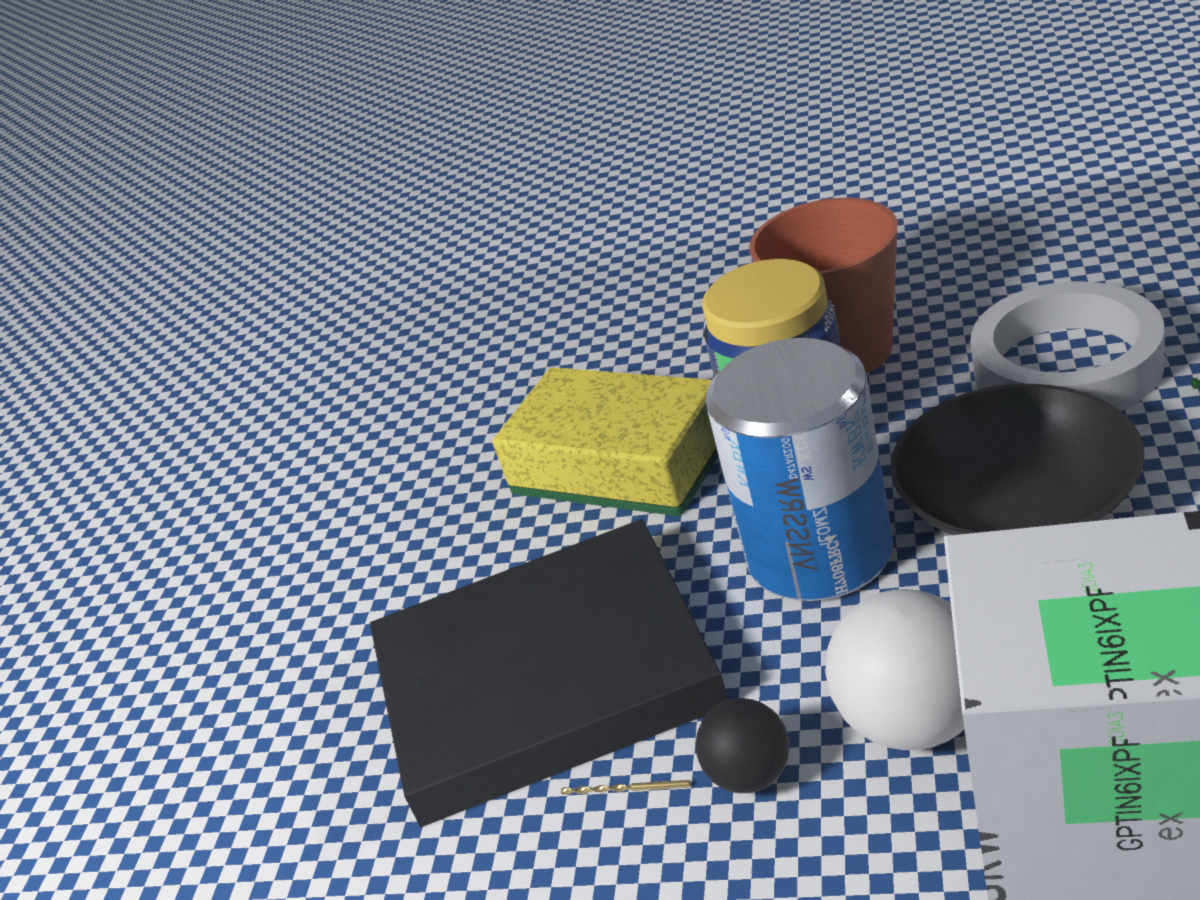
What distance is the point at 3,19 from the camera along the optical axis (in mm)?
2034

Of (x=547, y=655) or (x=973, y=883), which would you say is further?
(x=547, y=655)

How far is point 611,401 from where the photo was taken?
2.552ft

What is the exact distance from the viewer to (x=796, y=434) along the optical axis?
1.987ft

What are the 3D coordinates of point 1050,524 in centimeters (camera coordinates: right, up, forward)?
(21.8, -3.6, 66.7)

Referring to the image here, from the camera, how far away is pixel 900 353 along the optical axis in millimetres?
815

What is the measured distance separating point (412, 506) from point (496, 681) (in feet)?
0.637

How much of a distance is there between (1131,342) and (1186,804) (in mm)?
449

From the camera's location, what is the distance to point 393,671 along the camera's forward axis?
26.43 inches

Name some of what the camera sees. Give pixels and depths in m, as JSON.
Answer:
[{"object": "sponge", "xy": [610, 440], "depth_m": 0.749}]

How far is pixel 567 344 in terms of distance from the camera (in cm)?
91.7

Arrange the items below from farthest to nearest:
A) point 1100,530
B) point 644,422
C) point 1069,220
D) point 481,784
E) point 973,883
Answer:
point 1069,220, point 644,422, point 481,784, point 973,883, point 1100,530

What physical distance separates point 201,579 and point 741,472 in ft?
1.163

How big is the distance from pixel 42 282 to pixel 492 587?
2.339 ft

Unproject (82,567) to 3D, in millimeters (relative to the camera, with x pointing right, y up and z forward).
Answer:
(-320, -73, 852)

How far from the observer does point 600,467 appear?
0.749 meters

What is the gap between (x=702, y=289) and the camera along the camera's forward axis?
92.9 centimetres

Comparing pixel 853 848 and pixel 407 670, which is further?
pixel 407 670
